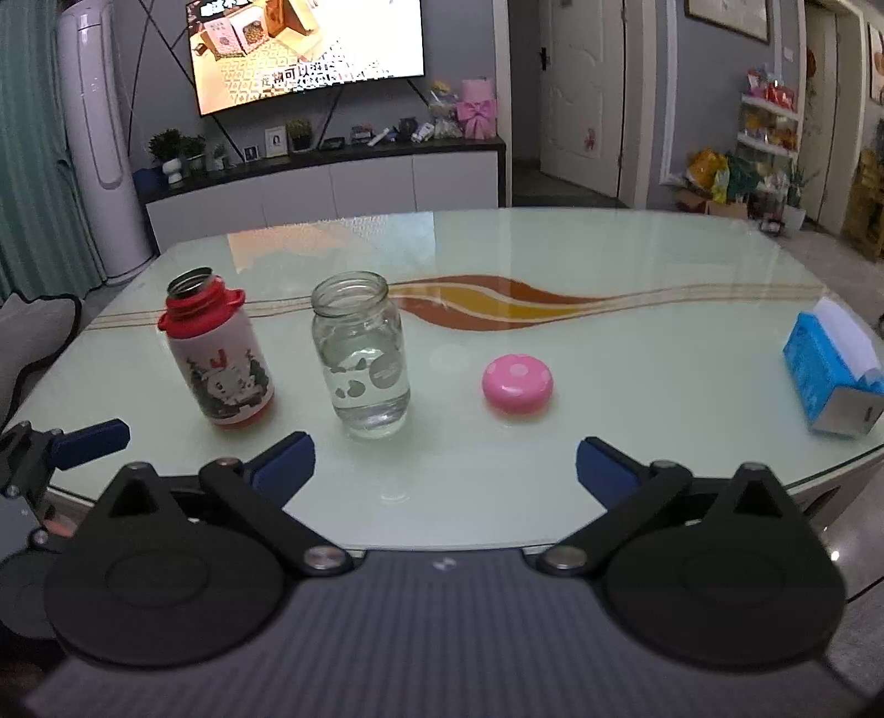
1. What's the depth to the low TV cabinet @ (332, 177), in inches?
66.0
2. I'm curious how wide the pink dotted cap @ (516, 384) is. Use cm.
6.1
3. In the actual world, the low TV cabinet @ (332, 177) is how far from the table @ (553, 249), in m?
1.428
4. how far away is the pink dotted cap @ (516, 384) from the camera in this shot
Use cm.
33.4
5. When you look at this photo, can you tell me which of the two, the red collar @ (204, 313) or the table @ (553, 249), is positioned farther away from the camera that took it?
table
